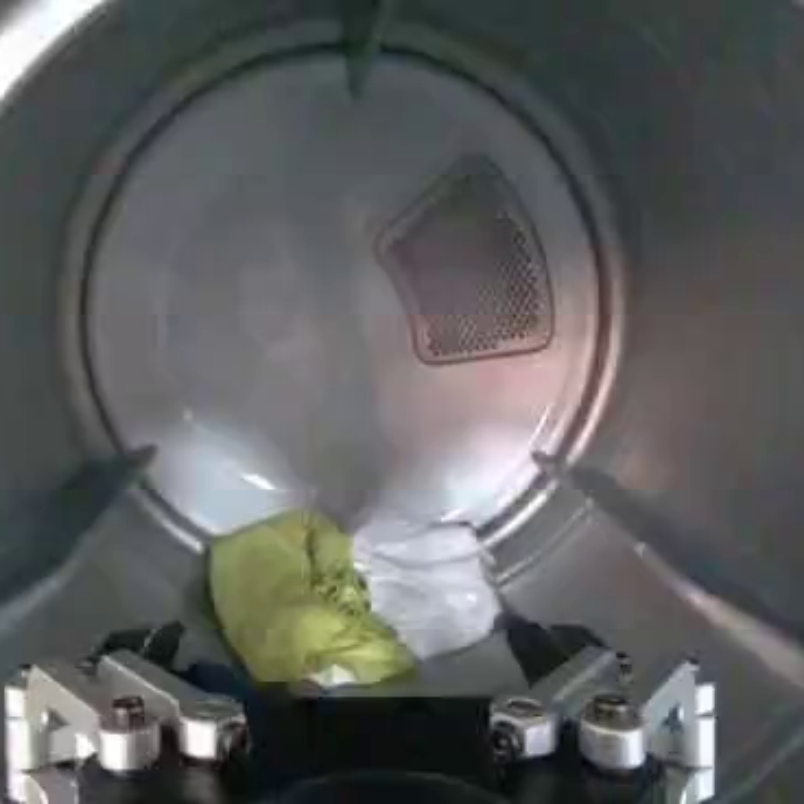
required jaw opening for the yellow-green garment at (304, 630): 15 mm.
